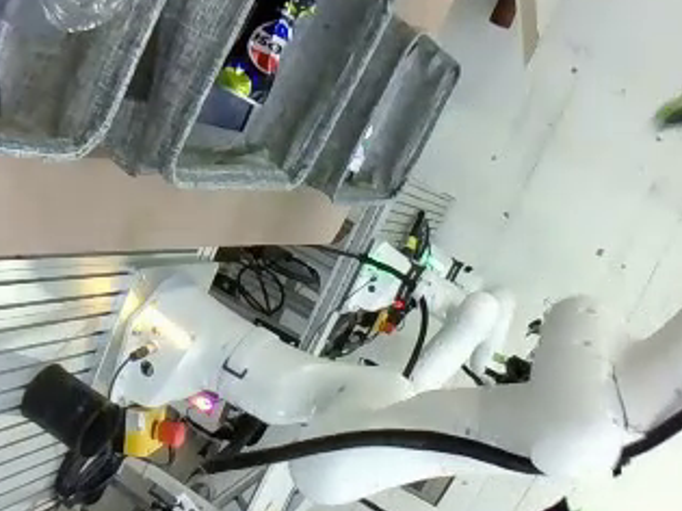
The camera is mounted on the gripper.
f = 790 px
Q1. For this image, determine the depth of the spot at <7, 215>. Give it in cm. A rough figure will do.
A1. 51 centimeters

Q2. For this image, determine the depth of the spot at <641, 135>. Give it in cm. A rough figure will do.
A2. 352 centimeters

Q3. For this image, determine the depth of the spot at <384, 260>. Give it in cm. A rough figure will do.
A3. 222 centimeters

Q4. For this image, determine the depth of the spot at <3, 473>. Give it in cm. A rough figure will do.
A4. 93 centimeters

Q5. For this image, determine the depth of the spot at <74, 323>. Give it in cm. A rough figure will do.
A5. 94 centimeters

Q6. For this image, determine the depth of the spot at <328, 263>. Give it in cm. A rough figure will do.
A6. 220 centimeters

